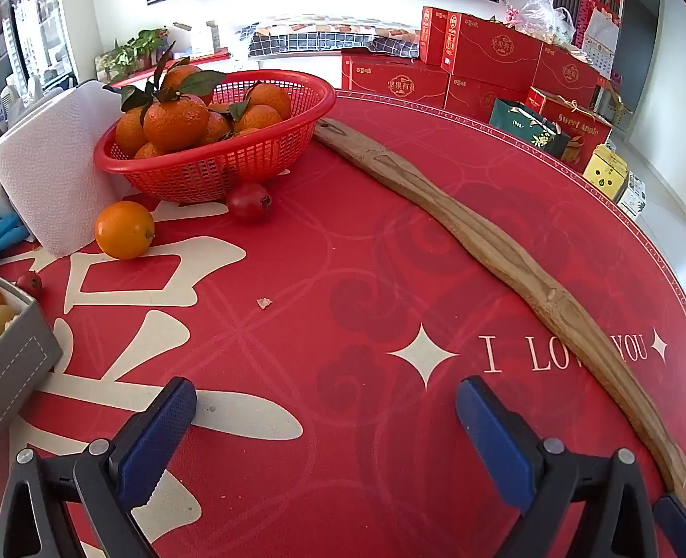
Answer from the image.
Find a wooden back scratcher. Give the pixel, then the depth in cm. [508, 271], 14.5 centimetres
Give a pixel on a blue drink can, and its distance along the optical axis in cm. no blue drink can in this image
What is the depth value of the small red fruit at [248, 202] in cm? 15.6
